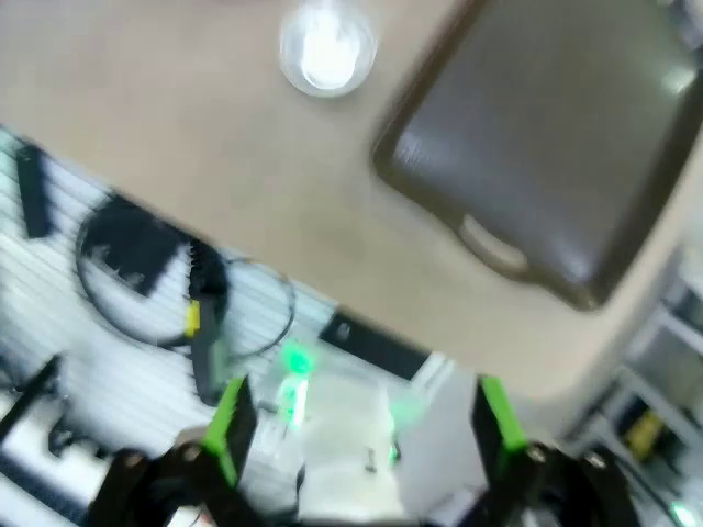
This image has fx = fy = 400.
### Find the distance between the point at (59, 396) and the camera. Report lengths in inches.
19.6 in

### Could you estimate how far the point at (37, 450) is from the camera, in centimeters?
54.2 cm

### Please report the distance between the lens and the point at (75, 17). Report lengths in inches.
9.8 in

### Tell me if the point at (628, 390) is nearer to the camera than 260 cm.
yes

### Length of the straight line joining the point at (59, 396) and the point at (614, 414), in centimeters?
198.6 cm

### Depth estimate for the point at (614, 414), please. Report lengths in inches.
57.9 in

